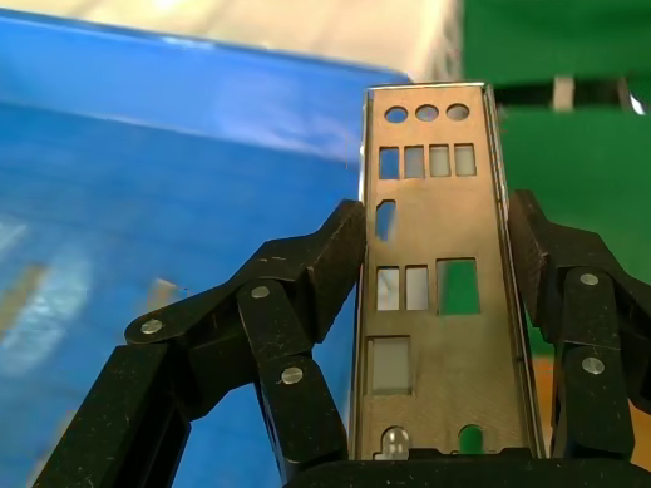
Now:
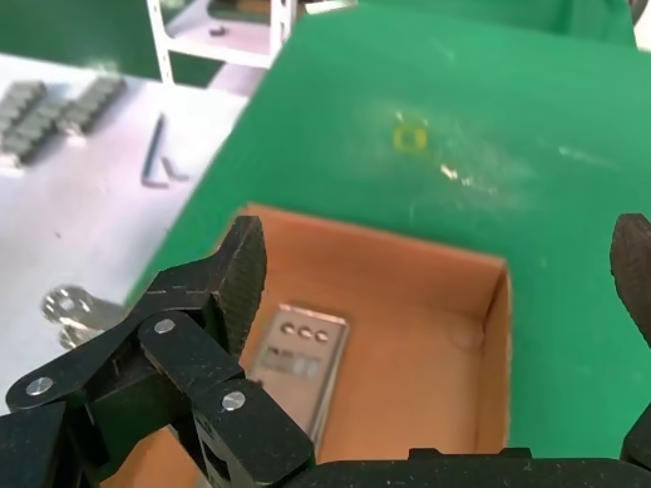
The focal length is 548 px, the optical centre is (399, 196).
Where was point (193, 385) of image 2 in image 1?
on the gripper
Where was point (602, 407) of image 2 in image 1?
out of view
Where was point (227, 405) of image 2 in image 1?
on the gripper
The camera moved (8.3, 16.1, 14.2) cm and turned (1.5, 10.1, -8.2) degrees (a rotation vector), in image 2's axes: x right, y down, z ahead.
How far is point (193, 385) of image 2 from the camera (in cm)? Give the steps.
Same point in image 1: it moves with the camera, so can't triangulate
Depth by eye: about 9.1 cm
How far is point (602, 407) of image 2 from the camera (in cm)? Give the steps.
Same point in image 1: out of view, so can't triangulate
Depth by eye: about 33.5 cm
